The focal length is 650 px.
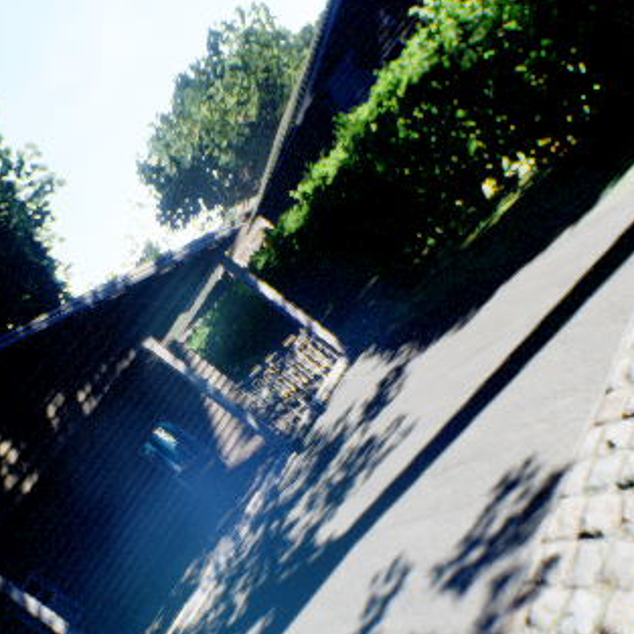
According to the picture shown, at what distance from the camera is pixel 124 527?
15203 mm

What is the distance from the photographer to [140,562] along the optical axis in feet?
49.4

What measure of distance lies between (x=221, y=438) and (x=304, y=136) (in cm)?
1335

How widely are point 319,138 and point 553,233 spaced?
1715cm

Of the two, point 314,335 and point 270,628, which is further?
point 314,335

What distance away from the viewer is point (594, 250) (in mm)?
7758

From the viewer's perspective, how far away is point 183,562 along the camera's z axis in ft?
44.8

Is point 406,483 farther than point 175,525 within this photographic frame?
No

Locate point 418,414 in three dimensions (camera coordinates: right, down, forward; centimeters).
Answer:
(123, 130, 858)

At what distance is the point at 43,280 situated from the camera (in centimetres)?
2467

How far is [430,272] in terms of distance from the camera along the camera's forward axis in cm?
1344

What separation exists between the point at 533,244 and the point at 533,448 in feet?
14.3

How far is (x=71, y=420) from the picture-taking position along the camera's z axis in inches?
430

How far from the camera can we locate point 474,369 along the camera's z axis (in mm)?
8102

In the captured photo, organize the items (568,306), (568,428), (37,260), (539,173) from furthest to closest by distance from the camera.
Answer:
(37,260), (539,173), (568,306), (568,428)

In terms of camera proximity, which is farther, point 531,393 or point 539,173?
point 539,173

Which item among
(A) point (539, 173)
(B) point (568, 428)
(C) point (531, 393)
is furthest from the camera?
(A) point (539, 173)

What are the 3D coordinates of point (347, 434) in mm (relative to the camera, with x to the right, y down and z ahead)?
(427, 1936, 10518)

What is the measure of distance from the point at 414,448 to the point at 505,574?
10.0 feet

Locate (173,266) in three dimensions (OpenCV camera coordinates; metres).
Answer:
(-2.94, -0.97, 12.92)

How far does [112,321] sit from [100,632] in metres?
7.85

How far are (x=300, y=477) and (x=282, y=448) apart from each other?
4.87 feet

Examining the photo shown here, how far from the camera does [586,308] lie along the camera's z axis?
6906mm
